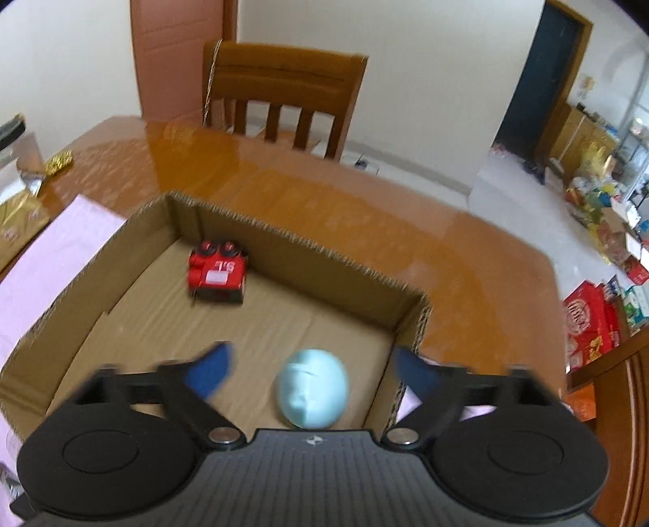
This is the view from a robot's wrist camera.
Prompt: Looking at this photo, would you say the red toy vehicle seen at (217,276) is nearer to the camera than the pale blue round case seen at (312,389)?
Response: no

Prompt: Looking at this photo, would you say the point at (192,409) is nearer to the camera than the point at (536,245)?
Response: yes

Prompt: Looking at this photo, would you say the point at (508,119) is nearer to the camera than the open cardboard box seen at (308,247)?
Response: no

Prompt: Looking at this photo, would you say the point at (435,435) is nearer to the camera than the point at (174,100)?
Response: yes

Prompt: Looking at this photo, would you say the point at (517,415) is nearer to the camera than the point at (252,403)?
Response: yes

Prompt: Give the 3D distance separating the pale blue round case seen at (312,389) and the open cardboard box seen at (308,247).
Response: 10.6 cm

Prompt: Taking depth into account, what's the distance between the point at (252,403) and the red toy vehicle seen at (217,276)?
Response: 10.6 cm

